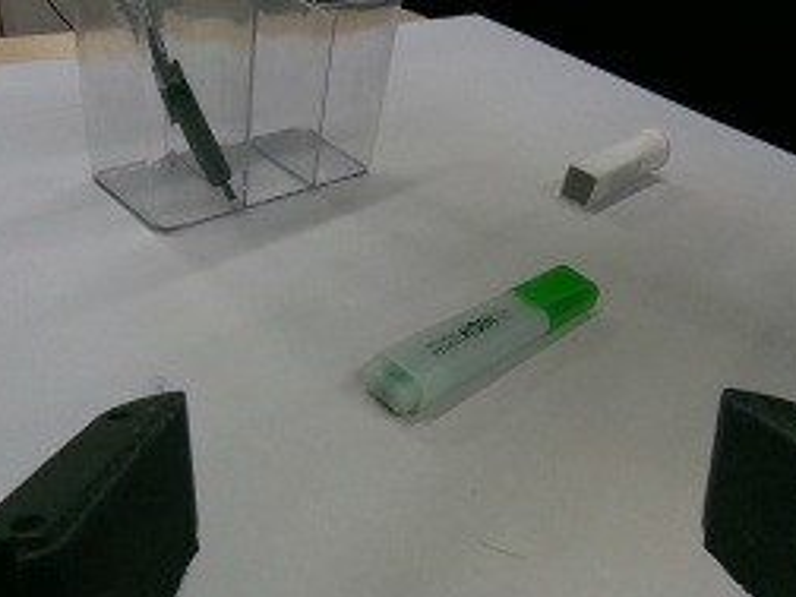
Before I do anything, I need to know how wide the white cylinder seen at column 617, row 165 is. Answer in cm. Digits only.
3.0
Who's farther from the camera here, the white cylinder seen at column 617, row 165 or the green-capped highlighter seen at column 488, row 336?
white cylinder
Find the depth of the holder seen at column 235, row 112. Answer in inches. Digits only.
10.8
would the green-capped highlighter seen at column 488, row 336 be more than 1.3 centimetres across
Yes.
